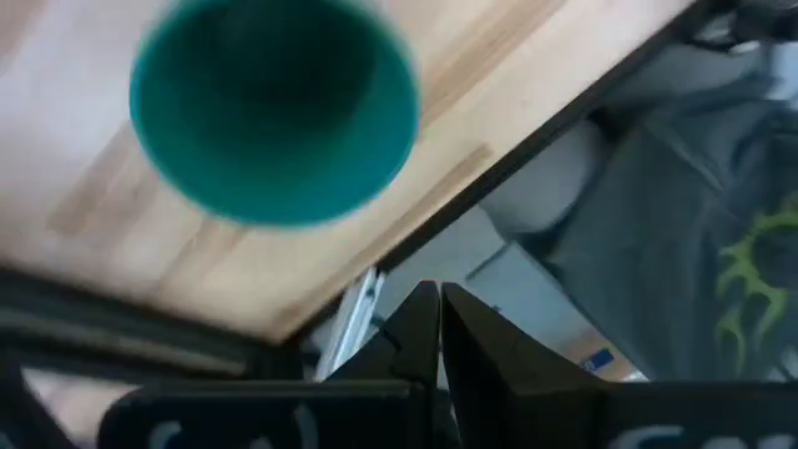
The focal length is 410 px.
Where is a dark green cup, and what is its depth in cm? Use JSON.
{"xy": [276, 92], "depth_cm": 19.3}
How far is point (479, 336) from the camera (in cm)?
7.3
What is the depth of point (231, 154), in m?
0.140
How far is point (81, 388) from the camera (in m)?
0.284
